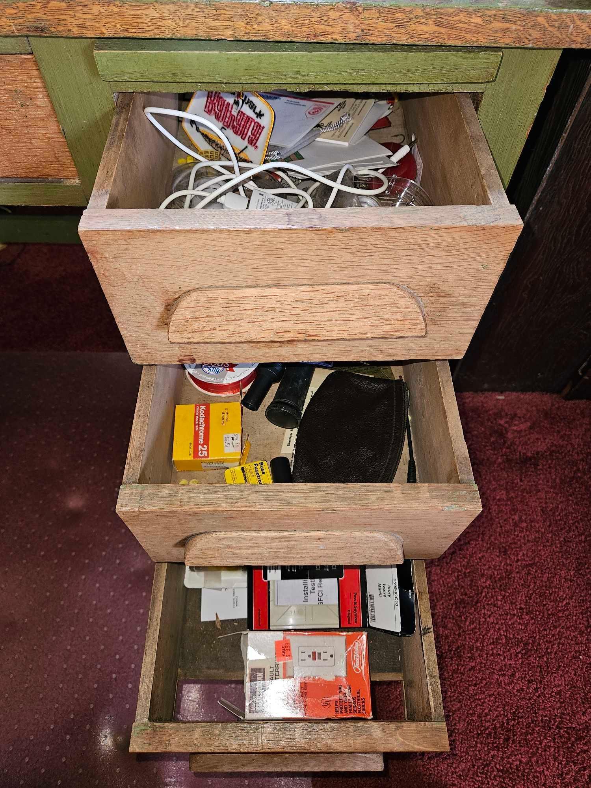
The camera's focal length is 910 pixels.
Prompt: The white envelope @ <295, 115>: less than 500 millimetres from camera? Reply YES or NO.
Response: NO

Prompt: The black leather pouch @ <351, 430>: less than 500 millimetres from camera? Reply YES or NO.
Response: NO

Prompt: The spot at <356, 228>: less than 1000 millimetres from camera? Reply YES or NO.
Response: YES

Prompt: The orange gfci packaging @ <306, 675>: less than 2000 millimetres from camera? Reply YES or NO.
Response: YES

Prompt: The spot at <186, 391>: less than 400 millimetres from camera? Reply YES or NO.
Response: NO

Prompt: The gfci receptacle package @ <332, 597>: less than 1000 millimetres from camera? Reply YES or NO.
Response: YES

